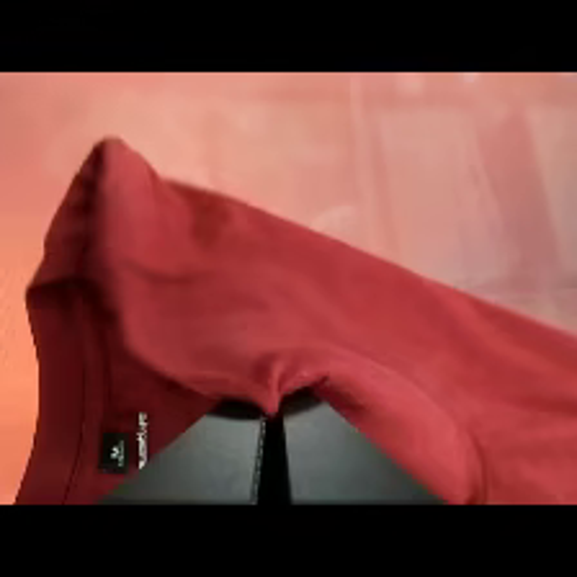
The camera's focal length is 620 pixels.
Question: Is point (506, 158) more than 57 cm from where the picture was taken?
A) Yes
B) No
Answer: B)

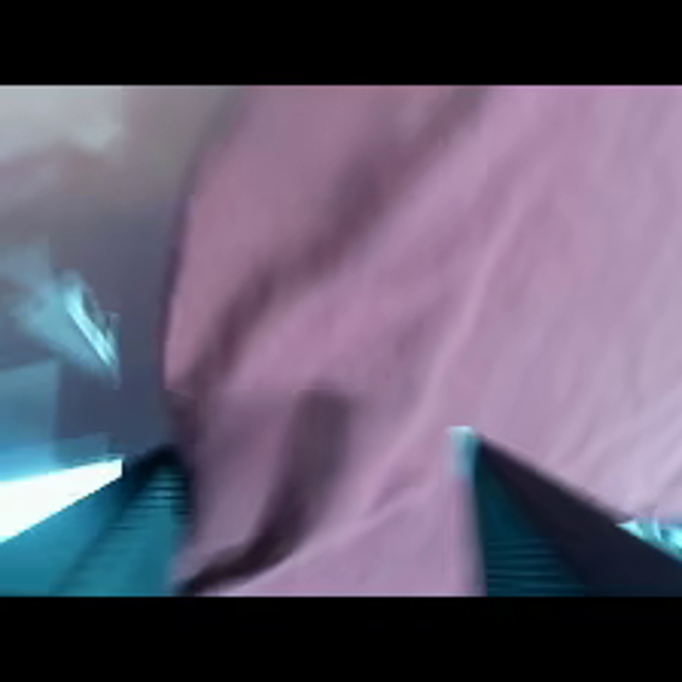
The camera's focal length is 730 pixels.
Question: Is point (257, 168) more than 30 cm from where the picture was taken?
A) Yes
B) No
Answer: B)

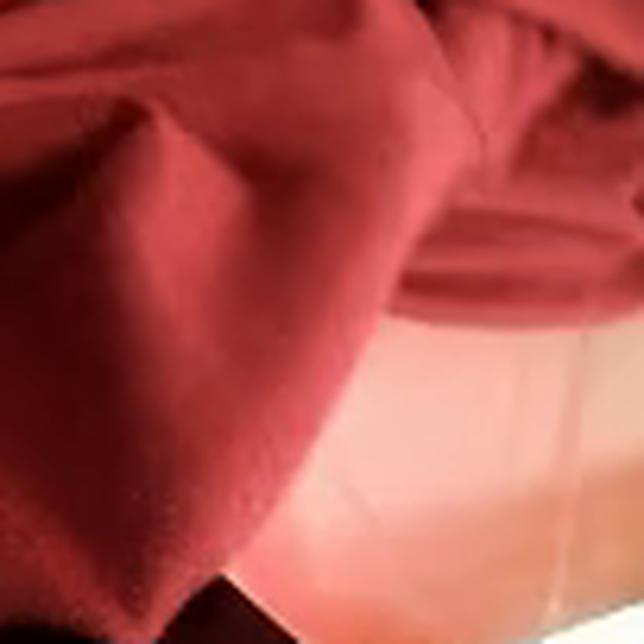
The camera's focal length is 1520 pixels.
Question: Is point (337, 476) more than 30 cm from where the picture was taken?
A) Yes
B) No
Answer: A)

